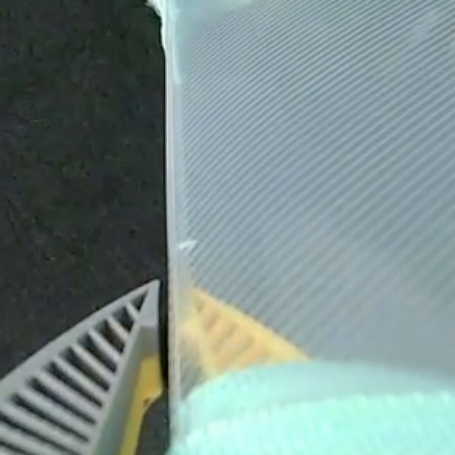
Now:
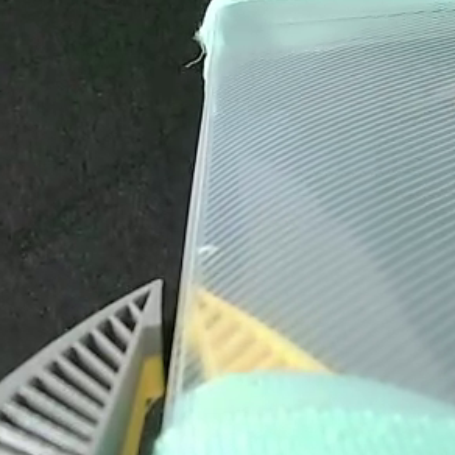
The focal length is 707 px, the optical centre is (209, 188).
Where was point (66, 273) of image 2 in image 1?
[26, 163]
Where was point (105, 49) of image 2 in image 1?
out of view
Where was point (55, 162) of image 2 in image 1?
out of view
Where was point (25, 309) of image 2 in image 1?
out of view
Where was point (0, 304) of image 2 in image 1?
out of view
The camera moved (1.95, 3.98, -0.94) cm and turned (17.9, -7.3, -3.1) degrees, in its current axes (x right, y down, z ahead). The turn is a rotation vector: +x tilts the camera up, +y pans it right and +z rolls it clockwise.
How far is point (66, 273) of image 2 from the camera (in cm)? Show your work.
Match in image 1: (26, 163)
Lens distortion: small
With the camera's turn undone = (26, 163) rotated by (-17.9, 7.3, 3.1) degrees = (111, 379)
Parallax in y = 379 - 273 = 106 px
Pixels from centre = 379 - 188 = 191 px
Depth = (focal length · move down - pixels from centre · move ahead) / parallax = (707 · 3.98 - 191 · (-0.94)) / 106 = (2813.86 - (-179.54)) / 106 = 2993.4 / 106 = 28.2 cm
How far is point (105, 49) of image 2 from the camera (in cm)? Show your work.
Match in image 1: out of view, so can't triangulate
Estimated depth ≈ 29.6 cm
